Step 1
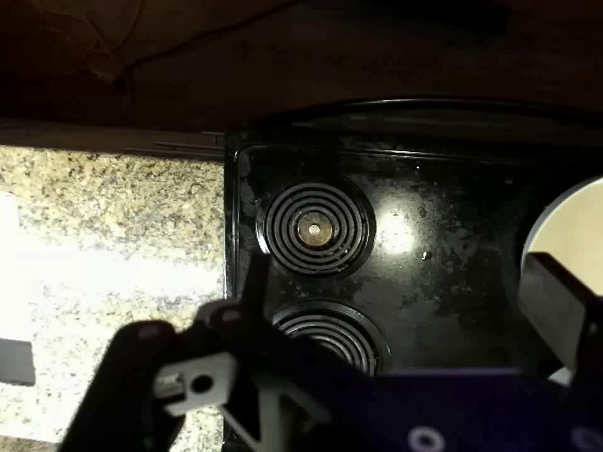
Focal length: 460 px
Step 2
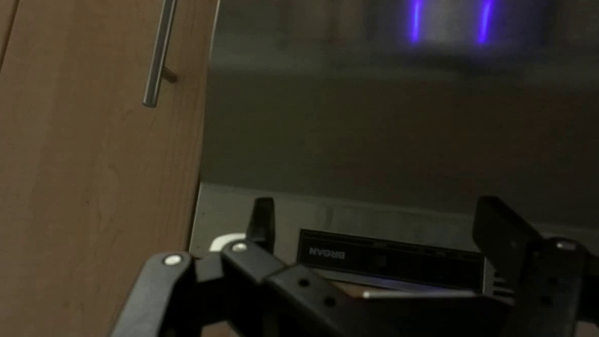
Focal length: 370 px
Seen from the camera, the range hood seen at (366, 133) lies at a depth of 0.237 m.
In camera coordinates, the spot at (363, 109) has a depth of 0.219 m.
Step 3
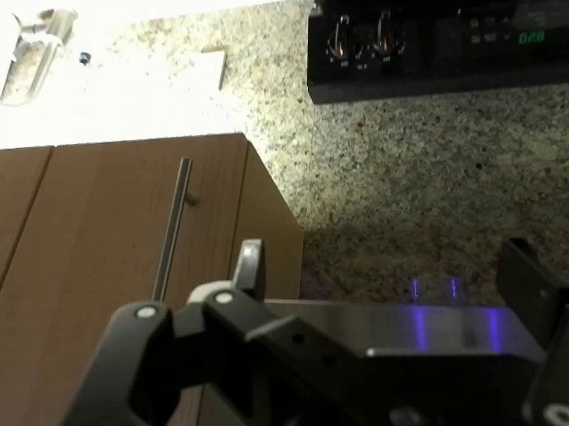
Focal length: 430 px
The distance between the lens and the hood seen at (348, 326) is 0.233 m.
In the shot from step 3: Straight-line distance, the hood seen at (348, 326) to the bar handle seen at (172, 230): 0.263 m.
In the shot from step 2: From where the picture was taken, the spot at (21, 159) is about 0.386 m away.
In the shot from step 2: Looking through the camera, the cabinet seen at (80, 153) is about 0.374 m away.
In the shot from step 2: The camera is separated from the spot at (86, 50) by 0.400 m.
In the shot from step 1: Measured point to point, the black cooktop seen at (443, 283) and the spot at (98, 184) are 0.591 m apart.
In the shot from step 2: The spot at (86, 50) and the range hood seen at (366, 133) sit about 0.328 m from each other.
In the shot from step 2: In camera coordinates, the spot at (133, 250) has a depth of 0.342 m.
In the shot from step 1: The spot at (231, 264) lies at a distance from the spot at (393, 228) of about 0.264 m.
